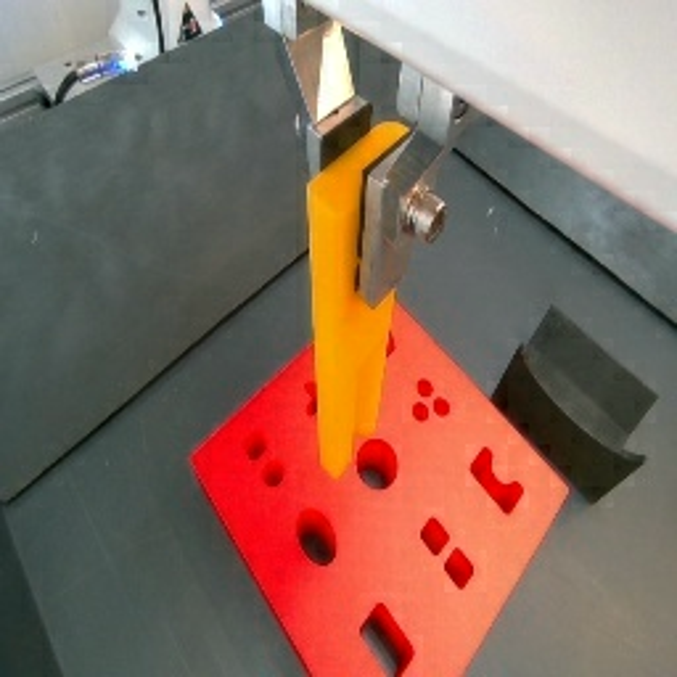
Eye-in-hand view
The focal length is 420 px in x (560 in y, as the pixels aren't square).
Tell me the distance from the viewpoint to the red block at <292, 530>. Measure in mm. Digits only.
Answer:
325
Pixel <292, 363> and pixel <371, 403>: which is further from the camera?
Answer:
pixel <292, 363>
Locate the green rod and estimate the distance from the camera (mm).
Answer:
not in this picture
How far apart, point to point, are the long yellow-orange bar at <345, 318> and pixel <479, 329> in mm? Digits only.
Answer:
372
What's the depth of pixel <477, 297> in this frame in mm? Digits only.
Answer:
504
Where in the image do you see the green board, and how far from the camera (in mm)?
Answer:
no green board in view
